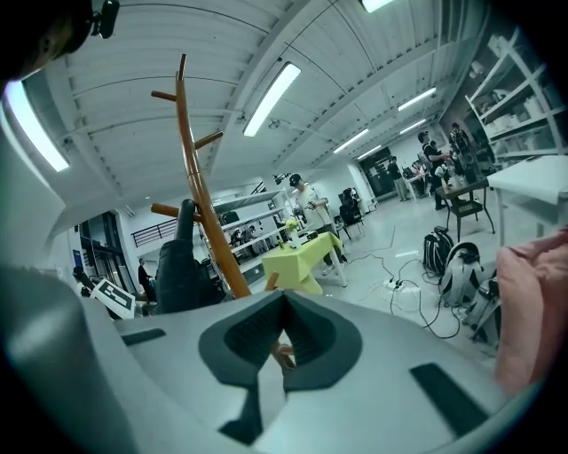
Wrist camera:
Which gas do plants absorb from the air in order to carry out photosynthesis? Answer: Carbon dioxide.
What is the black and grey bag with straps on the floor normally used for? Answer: It is normally used for carrying personal belongings on one's back.
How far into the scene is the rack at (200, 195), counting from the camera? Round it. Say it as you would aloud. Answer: twenty-two centimetres
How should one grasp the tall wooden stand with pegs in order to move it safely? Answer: One should hold it firmly by its main upright pole, rather than by a peg, and keep it vertical while moving it.
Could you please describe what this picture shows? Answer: The picture shows a wide-angle view of a bright indoor workspace with a wooden stand rising beside a gripper in the foreground, and people, tables, shelves, bags and cables in the background.
